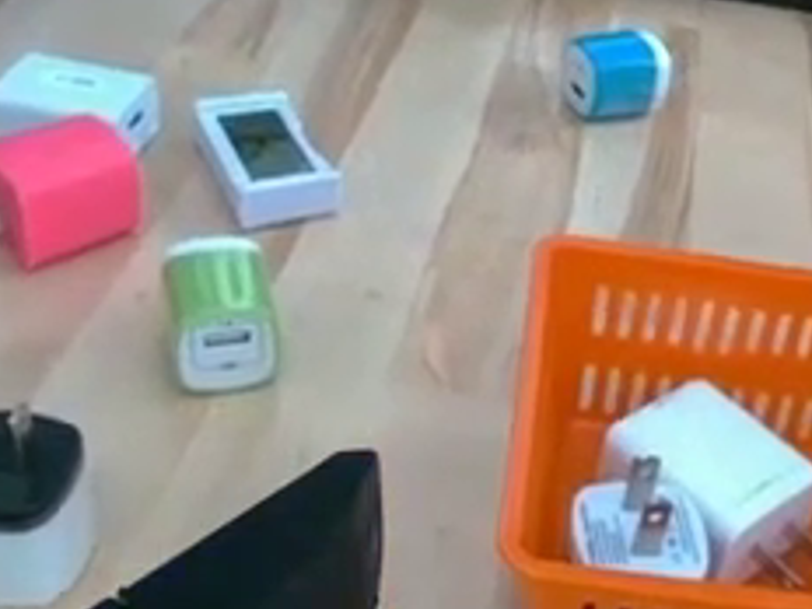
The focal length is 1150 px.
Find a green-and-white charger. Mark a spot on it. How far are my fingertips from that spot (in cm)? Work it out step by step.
Where the fingertips would meet: pixel (668, 507), depth ≈ 10.9 cm
Green-and-white charger: pixel (218, 271), depth ≈ 31.9 cm
Forward = object depth − fingertip depth = 31.9 − 10.9 = 21.0 cm
Right of the fingertips ≈ -10.5 cm
Down from the fingertips ≈ -3.0 cm
Straight-line distance = √(forward² + right² + down²) = √(21.0² + (-10.5)² + (-3.0)²) = 23.7 cm
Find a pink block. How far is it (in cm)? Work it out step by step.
Pixel: (54, 173)
Edges: (40, 128), (83, 247)
Apparent size = √((83 − 40)² + (247 − 128)²) = 127 px
Real size ≈ 3.8 cm
Depth = focal length × real size ÷ apparent size = 1150 × 3.8 ÷ 127 = 34.4 cm
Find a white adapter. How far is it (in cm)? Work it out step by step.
Pixel: (754, 484)
Edges: (644, 408), (797, 551)
Apparent size = √((797 − 644)² + (551 − 408)²) = 209 px
Real size ≈ 5.3 cm
Depth = focal length × real size ÷ apparent size = 1150 × 5.3 ÷ 209 = 29.2 cm
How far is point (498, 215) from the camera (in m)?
0.410
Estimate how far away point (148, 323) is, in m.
0.341
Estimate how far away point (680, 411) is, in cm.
29.8
